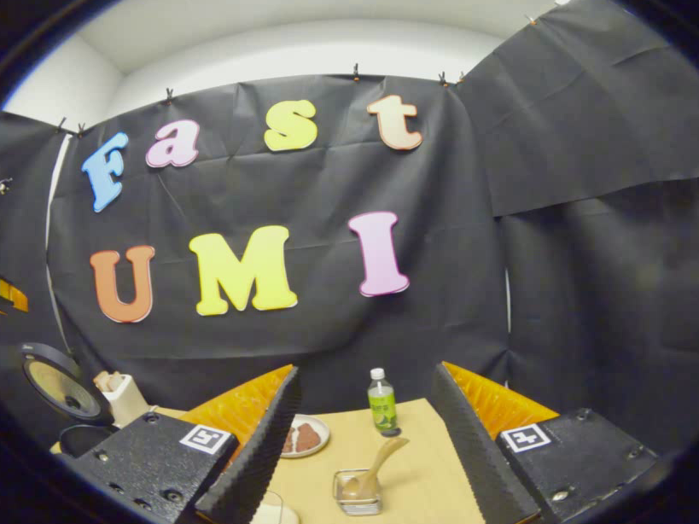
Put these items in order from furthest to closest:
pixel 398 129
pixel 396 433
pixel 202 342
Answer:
pixel 398 129 → pixel 202 342 → pixel 396 433

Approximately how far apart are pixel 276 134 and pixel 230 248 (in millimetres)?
519

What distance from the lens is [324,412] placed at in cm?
85.7

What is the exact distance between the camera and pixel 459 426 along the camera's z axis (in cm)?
8.9

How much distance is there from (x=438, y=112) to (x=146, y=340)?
1574 millimetres

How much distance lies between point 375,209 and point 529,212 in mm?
548

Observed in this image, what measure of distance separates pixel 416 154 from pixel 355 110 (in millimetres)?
337

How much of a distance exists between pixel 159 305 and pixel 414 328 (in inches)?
36.23

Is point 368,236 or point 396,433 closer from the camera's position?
point 396,433

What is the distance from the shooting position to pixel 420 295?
3.046 feet

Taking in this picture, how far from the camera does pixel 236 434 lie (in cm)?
7.3

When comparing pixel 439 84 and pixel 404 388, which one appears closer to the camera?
pixel 404 388

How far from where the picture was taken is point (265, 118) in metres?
0.926

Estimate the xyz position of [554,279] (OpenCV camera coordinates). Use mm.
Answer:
(646, 64, 695)

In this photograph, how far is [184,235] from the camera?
85.4 centimetres

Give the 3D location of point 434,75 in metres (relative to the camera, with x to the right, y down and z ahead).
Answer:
(0.422, -1.094, 1.056)

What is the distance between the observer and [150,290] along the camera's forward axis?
802 mm

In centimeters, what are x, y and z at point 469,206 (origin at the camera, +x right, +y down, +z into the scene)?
(44.9, -23.5, 94.5)

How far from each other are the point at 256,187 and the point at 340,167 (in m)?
0.313

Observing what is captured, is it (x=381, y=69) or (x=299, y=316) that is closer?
(x=299, y=316)

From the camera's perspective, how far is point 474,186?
949 mm

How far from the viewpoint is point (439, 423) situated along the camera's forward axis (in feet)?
1.880

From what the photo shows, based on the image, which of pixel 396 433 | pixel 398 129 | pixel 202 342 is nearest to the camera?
pixel 396 433
